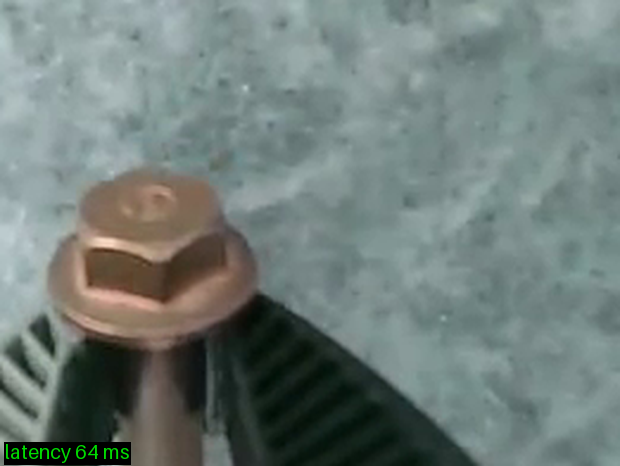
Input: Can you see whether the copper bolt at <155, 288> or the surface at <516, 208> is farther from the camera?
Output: It would be the surface at <516, 208>.
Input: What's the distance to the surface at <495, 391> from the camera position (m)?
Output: About 0.142 meters from the camera.
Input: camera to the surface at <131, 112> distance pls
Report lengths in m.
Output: It's 0.132 meters away.
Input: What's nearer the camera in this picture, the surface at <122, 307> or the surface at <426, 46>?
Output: The surface at <122, 307> is closer.
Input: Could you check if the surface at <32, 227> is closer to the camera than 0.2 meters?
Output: Yes
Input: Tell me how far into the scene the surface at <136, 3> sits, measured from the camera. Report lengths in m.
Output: Somewhere near 0.129 meters.
